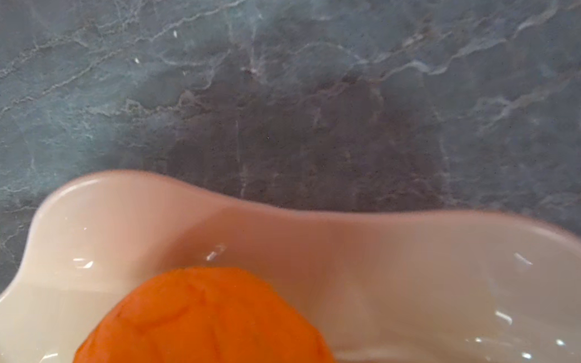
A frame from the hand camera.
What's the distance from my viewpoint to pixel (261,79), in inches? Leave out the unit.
5.9
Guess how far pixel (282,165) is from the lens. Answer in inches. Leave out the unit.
5.9
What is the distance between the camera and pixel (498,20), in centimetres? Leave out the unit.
15.6
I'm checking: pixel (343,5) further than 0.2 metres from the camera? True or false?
False.
